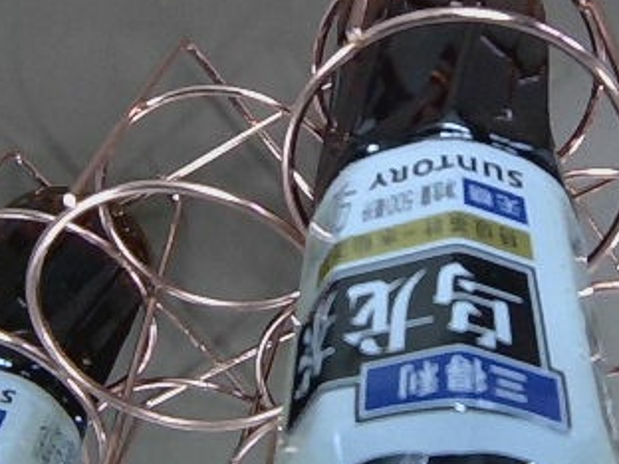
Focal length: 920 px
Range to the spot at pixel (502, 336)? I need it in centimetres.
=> 16.3 cm
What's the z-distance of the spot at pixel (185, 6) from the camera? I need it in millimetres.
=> 343 mm
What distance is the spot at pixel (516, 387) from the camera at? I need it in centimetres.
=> 15.6 cm
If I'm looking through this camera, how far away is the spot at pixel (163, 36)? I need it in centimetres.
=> 34.8 cm
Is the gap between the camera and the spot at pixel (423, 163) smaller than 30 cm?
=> yes
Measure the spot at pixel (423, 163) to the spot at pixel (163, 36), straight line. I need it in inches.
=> 7.2 in
